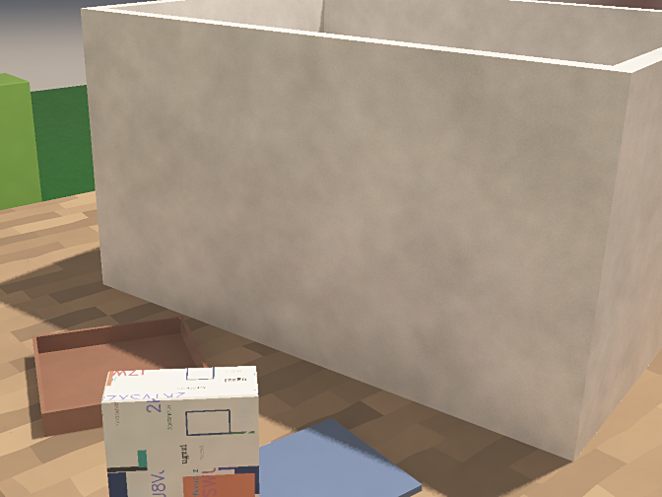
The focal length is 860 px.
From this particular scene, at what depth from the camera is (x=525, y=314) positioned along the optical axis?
1.591ft

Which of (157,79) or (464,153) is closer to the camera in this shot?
(464,153)

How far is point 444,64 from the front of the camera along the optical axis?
18.48 inches

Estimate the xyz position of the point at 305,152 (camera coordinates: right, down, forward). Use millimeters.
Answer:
(-16, -60, 543)

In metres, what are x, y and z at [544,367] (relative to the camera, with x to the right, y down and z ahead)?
(0.120, 0.067, 0.488)

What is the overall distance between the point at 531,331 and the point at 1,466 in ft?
0.999

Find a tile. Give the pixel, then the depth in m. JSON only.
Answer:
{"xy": [329, 466], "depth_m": 0.477}

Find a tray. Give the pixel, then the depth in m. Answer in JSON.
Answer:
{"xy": [100, 353], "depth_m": 0.592}

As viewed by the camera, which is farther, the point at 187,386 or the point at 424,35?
the point at 424,35

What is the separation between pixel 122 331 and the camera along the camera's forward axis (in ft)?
1.989

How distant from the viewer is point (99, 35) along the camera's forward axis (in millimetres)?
624

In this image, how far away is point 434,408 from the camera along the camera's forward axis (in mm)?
542

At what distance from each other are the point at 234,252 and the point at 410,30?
314 mm

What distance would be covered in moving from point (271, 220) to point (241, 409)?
0.686ft

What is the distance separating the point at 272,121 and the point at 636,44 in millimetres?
319

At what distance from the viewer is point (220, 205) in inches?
23.67

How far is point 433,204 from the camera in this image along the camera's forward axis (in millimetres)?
499

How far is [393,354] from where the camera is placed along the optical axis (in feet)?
1.801
